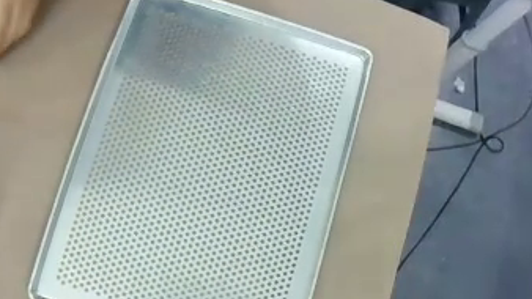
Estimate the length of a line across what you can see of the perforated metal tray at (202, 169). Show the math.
Actual size ≈ 30.9 cm
Edge pixels: (77, 137), (332, 214)
Size in the image = √((332 - 77)² + (214 - 137)²) = 266 px
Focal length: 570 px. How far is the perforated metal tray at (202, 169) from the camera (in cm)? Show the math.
Depth = focal length × actual size / size in the image = 570 × 30.9 / 266 = 66.2 cm
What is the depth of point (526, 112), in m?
1.70
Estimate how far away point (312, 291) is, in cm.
63.6
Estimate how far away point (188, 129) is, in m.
0.65
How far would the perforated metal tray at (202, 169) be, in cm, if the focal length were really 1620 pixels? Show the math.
Depth = focal length × actual size / size in the image = 1620 × 30.9 / 266 = 188.2 cm
